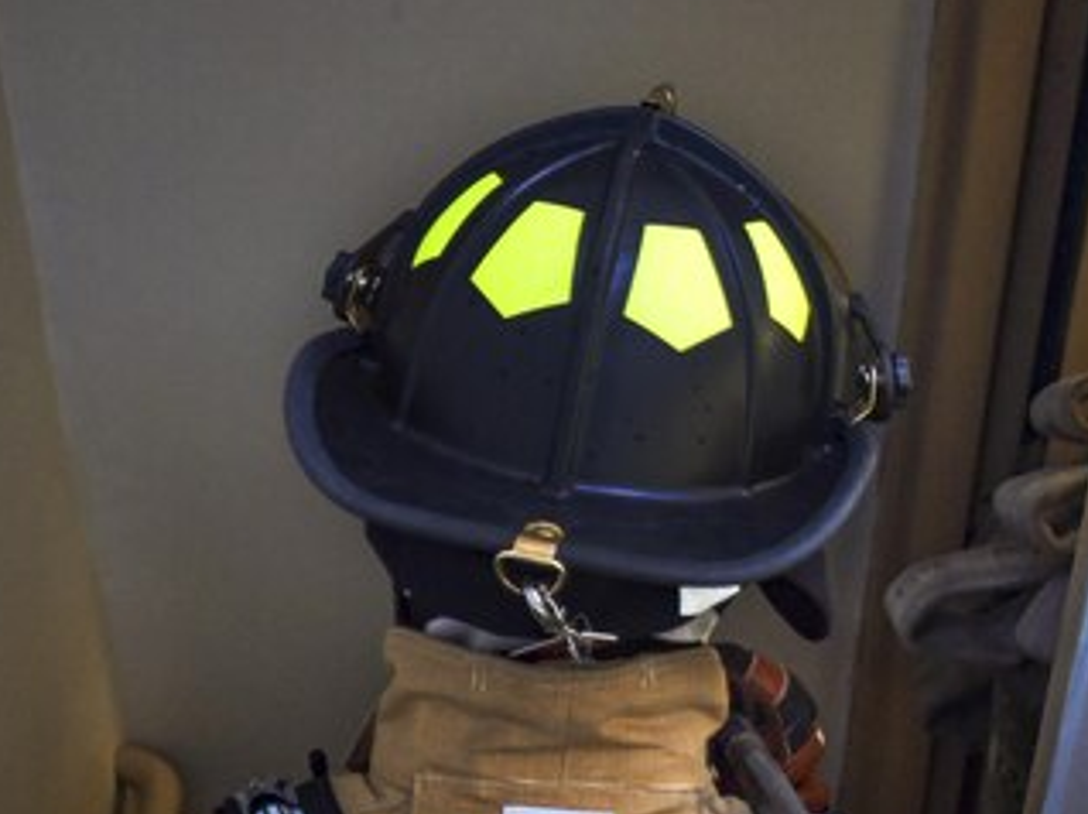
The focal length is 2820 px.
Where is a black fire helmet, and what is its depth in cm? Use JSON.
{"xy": [600, 377], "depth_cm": 137.4}
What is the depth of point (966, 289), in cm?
192.5
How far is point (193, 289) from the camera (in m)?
2.013
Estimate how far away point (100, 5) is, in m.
1.886
